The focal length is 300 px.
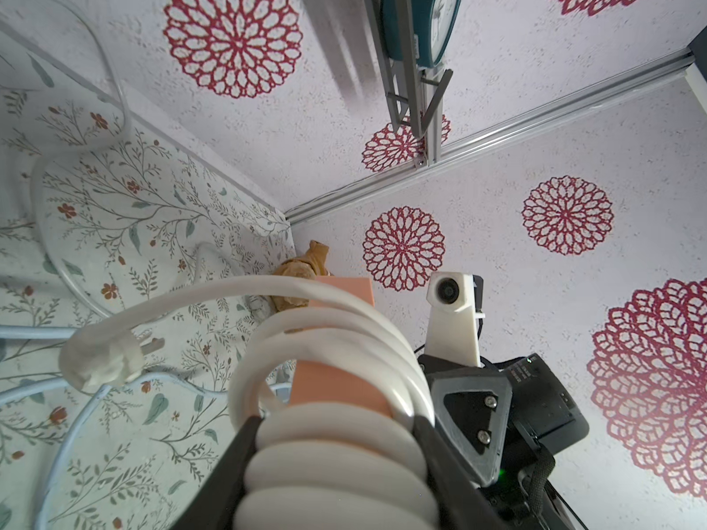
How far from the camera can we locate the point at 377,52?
33.2 cm

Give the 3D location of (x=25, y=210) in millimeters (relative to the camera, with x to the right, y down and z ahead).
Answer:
(-275, -44, 238)

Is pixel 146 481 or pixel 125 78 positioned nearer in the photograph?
pixel 146 481

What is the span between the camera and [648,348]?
24.02 inches

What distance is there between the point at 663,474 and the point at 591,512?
0.14 m

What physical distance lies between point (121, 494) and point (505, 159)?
864 mm

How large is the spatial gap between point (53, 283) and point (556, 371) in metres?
0.81

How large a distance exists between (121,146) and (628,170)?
0.94 meters

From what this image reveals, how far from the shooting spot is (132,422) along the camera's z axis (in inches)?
10.77

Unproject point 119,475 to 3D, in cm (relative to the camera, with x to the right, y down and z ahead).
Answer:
(-20.4, 17.2, 25.1)

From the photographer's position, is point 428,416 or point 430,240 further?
point 430,240

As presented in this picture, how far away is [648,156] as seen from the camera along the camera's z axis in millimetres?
660

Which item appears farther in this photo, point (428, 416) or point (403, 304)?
point (403, 304)

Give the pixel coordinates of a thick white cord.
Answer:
(334, 440)

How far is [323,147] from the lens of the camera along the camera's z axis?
62.8 cm

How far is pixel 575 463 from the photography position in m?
0.61

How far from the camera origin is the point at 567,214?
686 millimetres

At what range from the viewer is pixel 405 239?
0.77 metres
